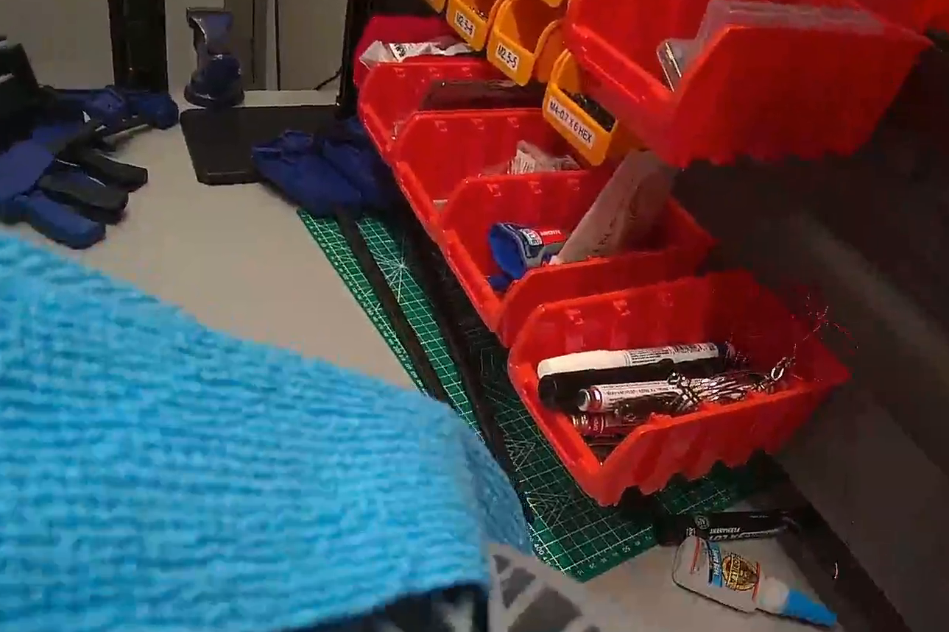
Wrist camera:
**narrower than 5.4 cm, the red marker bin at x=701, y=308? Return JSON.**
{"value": false}

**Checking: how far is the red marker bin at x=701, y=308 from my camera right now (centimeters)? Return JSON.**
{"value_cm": 44.2}

